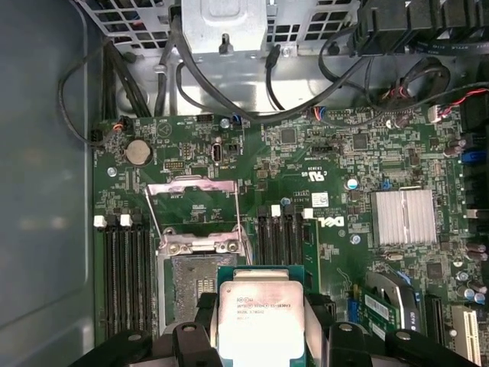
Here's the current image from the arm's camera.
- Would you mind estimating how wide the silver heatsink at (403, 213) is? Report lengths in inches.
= 2
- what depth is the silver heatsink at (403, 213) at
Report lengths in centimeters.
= 23
